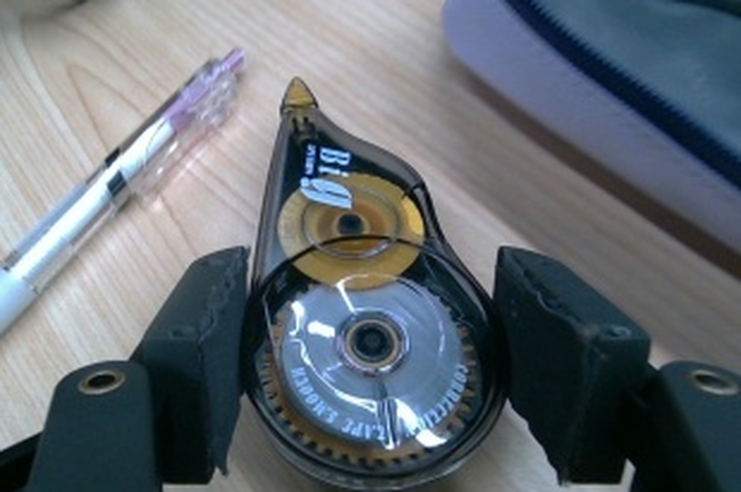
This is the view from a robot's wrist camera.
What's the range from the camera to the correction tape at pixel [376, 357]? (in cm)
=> About 8.6 centimetres from the camera.
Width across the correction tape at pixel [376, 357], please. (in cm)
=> 4.2 centimetres, roughly.
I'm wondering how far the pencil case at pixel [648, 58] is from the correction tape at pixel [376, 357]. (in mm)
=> Around 136 millimetres, point to point.
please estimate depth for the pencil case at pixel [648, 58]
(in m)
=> Maybe 0.155 metres.
